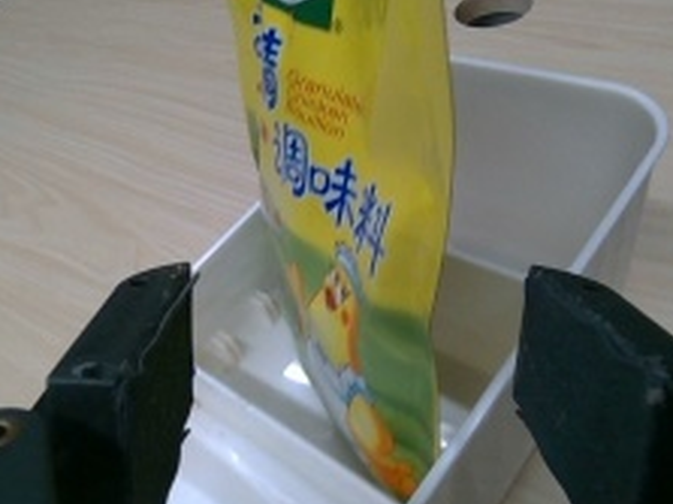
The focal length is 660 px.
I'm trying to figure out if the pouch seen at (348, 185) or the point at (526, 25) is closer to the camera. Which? The pouch seen at (348, 185)
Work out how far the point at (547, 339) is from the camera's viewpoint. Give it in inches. 3.7 inches
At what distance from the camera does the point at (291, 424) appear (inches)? 10.3 inches
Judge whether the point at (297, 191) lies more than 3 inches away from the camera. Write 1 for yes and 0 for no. 1
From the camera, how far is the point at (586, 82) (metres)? 0.219 metres
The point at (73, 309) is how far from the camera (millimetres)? 337 millimetres
